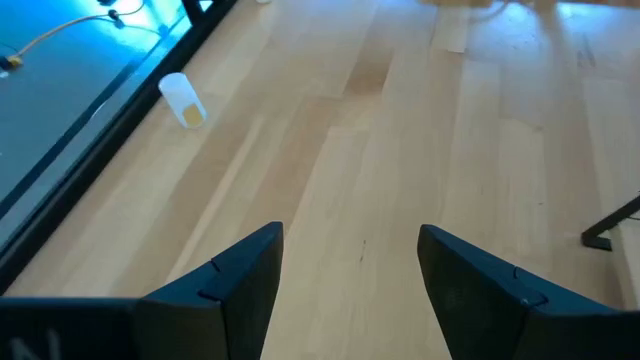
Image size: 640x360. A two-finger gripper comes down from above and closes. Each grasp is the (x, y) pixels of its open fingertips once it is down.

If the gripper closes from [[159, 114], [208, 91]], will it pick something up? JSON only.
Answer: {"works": true}

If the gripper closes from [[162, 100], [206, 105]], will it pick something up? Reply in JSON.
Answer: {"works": true}

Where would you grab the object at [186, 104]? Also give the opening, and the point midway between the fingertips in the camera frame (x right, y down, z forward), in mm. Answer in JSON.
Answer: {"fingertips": [[162, 111], [204, 92]], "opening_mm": 54, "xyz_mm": [-165, -96, 382]}

